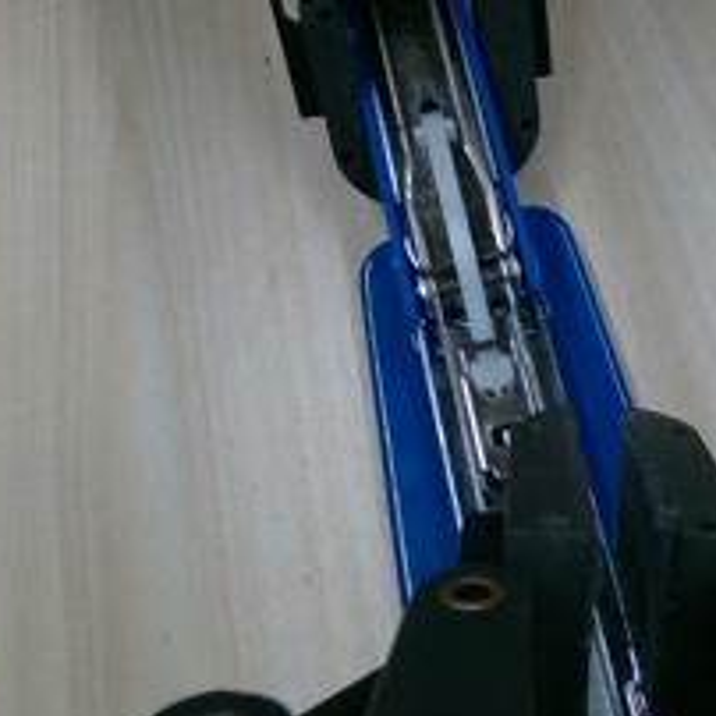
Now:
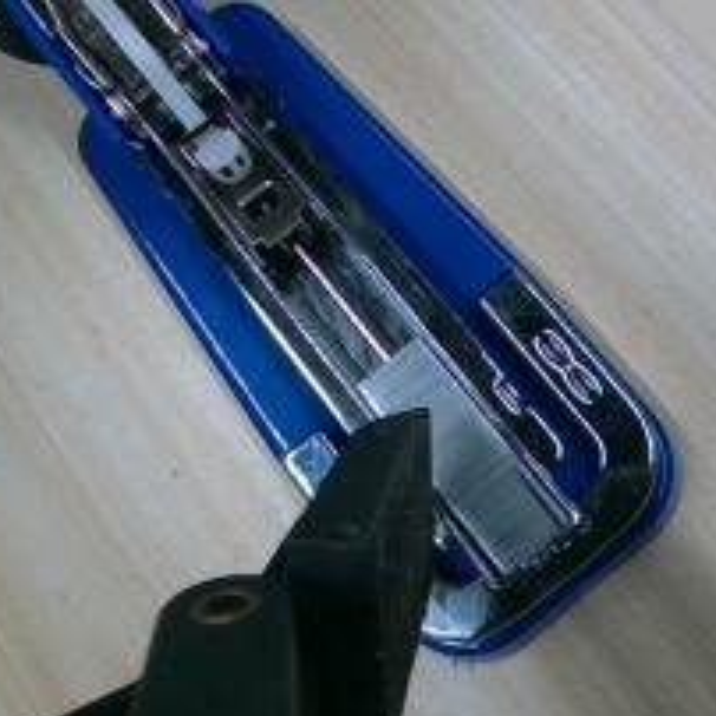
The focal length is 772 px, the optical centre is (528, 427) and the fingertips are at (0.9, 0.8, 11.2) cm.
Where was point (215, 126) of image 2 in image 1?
[497, 348]
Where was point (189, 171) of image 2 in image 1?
[458, 373]
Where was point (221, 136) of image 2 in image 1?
[499, 360]
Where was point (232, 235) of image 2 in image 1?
[466, 437]
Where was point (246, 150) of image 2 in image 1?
[513, 381]
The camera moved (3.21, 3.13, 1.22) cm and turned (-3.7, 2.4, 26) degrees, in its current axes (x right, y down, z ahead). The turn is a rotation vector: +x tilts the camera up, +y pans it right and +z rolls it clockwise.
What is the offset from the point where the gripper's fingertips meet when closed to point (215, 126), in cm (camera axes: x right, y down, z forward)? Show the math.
In image 1: (497, 348)
Lens distortion: small
With the camera's turn undone = (497, 348) rotated by (3.7, -2.4, -26) degrees = (422, 328)
Disparity in x = 422 − 215 = 207 px
Pixels from centre = 422 − 528 = -106 px
Depth = (focal length × move right − pixels from centre × move ahead) ÷ disparity = (772 × 3.21 − (-106) × 1.22) ÷ 207 = (2478.12 − (-129.32)) ÷ 207 = 2607.44 ÷ 207 = 12.6 cm
Right of the camera = (x − centre x) × depth ÷ focal length = (215 − 528) × 12.6 ÷ 772 = -5.1 cm
Down from the camera = (y − centre y) × depth ÷ focal length = (126 − 427) × 12.6 ÷ 772 = -4.9 cm
From the fingertips = (right, down, depth) − fingertips = (-5.1, -4.9, 12.6) − (0.9, 0.8, 11.2) = (-6.0, -5.7, 1.4) cm
Would the fingertips close on that exact spot? no
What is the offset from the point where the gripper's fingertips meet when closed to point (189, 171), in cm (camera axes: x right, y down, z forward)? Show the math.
In image 1: (458, 373)
Lens distortion: small
With the camera's turn undone = (458, 373) rotated by (3.7, -2.4, -26) degrees = (398, 368)
Disparity in x = 398 − 189 = 209 px
Pixels from centre = 398 − 528 = -130 px
Depth = (focal length × move right − pixels from centre × move ahead) ÷ disparity = (772 × 3.21 − (-130) × 1.22) ÷ 209 = (2478.12 − (-158.6)) ÷ 209 = 2636.72 ÷ 209 = 12.6 cm
Right of the camera = (x − centre x) × depth ÷ focal length = (189 − 528) × 12.6 ÷ 772 = -5.5 cm
Down from the camera = (y − centre y) × depth ÷ focal length = (171 − 427) × 12.6 ÷ 772 = -4.2 cm
From the fingertips = (right, down, depth) − fingertips = (-5.5, -4.2, 12.6) − (0.9, 0.8, 11.2) = (-6.4, -5.0, 1.4) cm
Would the fingertips close on that exact spot? no
